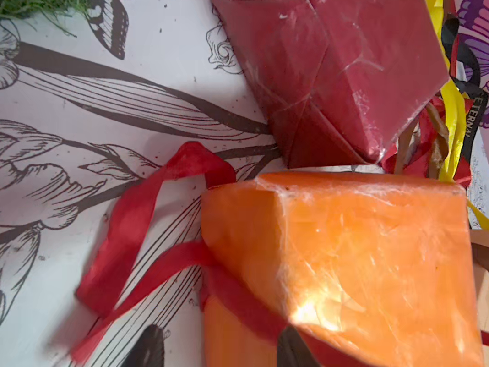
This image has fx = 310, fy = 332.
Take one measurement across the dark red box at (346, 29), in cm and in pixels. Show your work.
True span: about 14.8 cm
Edge pixels: (240, 65), (425, 4)
Span in the image = sqrt((425 - 240)^2 + (65 - 4)^2) = 195 px
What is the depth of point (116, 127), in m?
0.166
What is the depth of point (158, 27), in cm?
18.9
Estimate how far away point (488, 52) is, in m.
0.520
